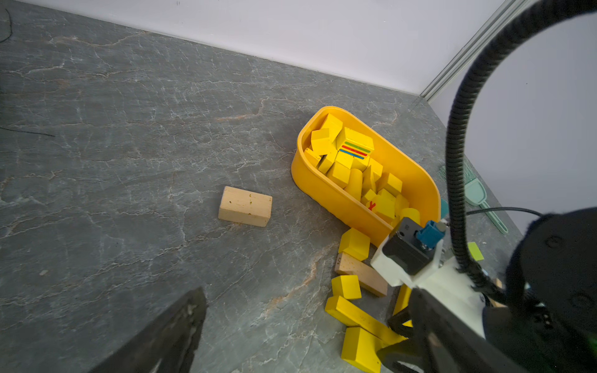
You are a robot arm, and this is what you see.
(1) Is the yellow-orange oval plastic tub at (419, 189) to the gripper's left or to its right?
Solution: Right
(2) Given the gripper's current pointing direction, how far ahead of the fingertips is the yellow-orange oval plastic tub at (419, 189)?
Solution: 27.0 cm
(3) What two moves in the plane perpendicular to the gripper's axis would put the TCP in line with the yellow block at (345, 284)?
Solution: 5.3 cm right and 12.8 cm down
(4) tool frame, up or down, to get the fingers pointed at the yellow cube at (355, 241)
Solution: Down
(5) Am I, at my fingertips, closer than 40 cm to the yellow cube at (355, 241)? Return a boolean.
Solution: True
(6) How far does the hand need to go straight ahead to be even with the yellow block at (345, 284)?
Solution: 11.3 cm
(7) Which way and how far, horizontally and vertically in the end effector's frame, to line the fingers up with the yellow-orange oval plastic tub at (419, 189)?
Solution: 21.4 cm right and 9.2 cm down
